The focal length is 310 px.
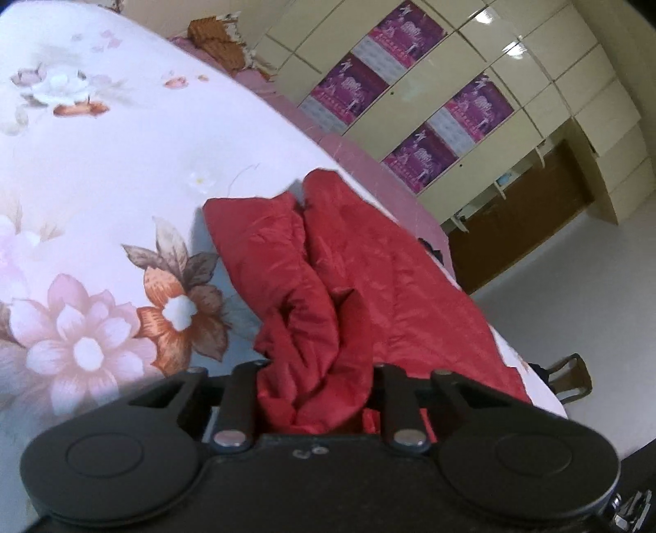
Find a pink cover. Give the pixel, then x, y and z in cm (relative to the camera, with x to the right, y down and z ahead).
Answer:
[340,148], at (10.1, -67.2, 148.7)

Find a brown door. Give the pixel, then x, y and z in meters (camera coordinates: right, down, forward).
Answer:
[533, 213], at (2.187, -0.657, 2.544)

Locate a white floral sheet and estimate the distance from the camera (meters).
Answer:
(103, 164), 0.156 meters

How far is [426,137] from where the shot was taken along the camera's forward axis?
79.31 inches

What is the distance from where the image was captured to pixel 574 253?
7.641ft

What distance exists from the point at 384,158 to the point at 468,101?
810mm

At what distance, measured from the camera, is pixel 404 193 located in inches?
68.79

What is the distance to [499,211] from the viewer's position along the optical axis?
8.639 feet

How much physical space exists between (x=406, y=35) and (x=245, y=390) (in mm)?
2359

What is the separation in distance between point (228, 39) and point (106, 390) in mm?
1672

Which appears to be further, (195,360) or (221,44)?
(221,44)

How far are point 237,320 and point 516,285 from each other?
3.477 m

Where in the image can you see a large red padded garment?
[369,267]

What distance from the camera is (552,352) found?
202.5 cm

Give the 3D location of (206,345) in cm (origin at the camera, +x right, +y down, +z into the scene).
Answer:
(-5.9, 3.5, 14.7)

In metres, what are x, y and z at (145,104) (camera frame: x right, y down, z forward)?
(-0.165, -0.162, 0.217)

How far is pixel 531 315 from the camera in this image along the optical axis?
246.6 cm

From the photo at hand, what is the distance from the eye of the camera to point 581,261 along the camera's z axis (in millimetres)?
2191

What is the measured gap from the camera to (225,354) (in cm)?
15.2

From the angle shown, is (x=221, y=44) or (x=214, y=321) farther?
(x=221, y=44)

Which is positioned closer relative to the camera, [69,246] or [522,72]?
[69,246]
